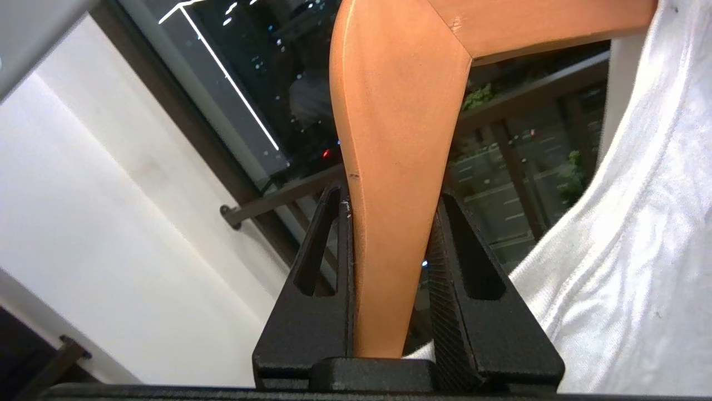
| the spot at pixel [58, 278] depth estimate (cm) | 72.2 |
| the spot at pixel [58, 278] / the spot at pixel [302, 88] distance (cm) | 64.5 |
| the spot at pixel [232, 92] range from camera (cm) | 90.1 |
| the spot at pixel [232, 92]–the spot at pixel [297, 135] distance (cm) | 19.3 |
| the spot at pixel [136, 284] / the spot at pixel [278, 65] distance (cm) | 59.9 |
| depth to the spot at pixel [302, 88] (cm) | 84.2 |
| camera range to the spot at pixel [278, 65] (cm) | 82.1 |
